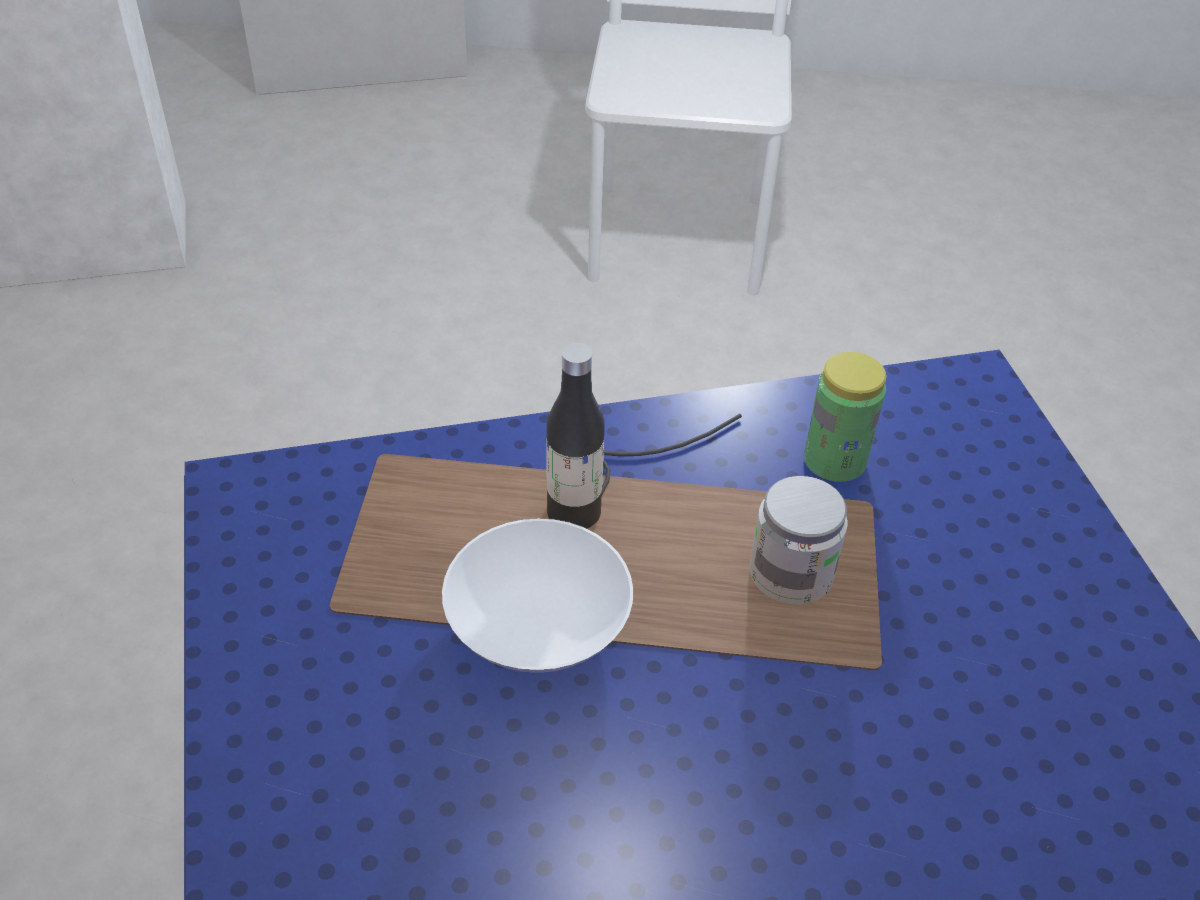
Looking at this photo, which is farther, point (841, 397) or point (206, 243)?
point (206, 243)

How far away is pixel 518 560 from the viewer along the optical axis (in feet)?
4.329

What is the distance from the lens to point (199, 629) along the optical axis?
1.273m

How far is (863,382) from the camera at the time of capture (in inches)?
53.18

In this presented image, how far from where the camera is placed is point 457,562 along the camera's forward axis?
127.6cm

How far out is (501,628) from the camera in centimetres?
127.6

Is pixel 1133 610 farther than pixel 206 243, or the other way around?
pixel 206 243

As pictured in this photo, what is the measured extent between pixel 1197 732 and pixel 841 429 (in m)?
0.460

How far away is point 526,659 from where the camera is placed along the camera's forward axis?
124.8 centimetres

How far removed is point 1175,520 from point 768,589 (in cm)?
154.5

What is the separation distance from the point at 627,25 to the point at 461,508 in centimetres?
187.9

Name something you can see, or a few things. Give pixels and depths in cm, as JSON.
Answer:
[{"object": "bottle", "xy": [575, 443], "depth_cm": 127.9}, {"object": "jar", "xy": [798, 540], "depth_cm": 124.1}]

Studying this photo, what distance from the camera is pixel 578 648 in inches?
49.41

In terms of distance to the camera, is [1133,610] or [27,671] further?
[27,671]

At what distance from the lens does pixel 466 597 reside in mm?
1278

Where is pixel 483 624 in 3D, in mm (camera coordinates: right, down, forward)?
(-118, 176, 1273)

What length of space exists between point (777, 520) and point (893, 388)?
1.284ft

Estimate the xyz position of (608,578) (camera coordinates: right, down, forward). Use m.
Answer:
(0.009, 0.132, 1.292)
